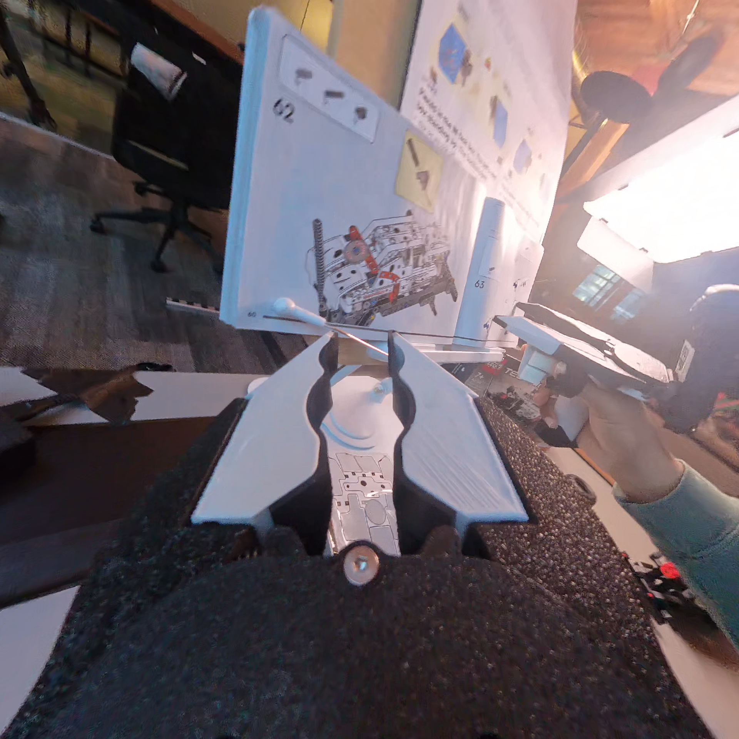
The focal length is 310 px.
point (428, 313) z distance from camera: 9.3 inches
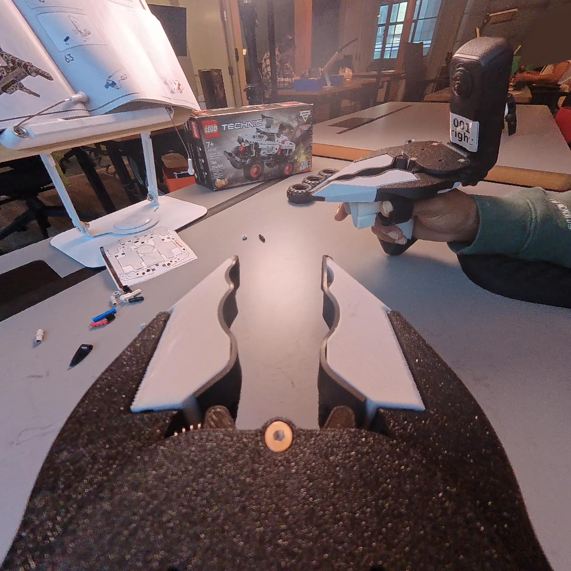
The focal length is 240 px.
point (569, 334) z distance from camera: 9.3 inches
